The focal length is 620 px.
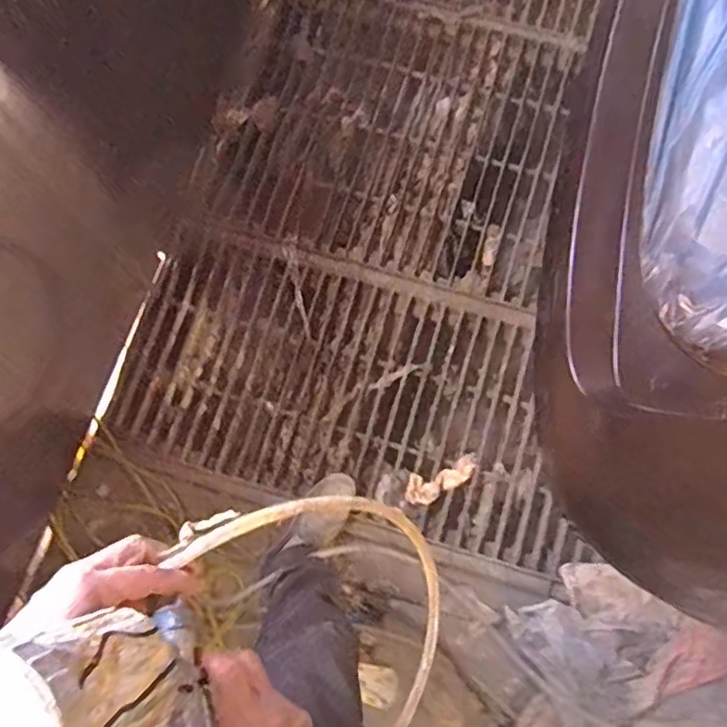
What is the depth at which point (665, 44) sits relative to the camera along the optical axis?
36.50 inches

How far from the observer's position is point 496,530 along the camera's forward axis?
1.312 meters

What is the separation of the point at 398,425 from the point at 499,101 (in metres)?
0.848

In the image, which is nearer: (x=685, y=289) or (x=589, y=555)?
(x=685, y=289)

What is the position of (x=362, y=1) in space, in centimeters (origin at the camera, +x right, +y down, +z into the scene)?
(-0.1, -92.8, 168.4)

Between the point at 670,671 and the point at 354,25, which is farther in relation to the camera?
the point at 354,25

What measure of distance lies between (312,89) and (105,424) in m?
0.967

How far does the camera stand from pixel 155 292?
1.489m

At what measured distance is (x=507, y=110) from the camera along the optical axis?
1571 mm

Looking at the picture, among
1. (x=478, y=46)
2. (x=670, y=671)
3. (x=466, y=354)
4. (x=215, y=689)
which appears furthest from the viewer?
(x=478, y=46)

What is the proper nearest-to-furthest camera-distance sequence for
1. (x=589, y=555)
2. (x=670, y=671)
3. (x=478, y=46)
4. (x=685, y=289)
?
1. (x=685, y=289)
2. (x=670, y=671)
3. (x=589, y=555)
4. (x=478, y=46)

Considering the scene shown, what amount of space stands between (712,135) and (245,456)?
1037 mm

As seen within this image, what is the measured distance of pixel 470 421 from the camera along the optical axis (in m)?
1.373

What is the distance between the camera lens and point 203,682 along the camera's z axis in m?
0.458

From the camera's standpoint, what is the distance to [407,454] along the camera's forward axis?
4.474 ft

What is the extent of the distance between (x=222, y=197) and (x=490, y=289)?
678 millimetres

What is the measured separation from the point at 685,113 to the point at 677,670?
0.944 m

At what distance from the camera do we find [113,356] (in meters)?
1.424

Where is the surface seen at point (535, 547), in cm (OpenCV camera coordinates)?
(36.5, 39.4, 128.7)

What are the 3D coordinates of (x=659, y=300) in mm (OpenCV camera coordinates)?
(350, -72, 734)

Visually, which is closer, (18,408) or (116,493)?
(18,408)

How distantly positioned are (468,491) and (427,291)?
1.535ft

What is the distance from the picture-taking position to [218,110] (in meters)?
1.594
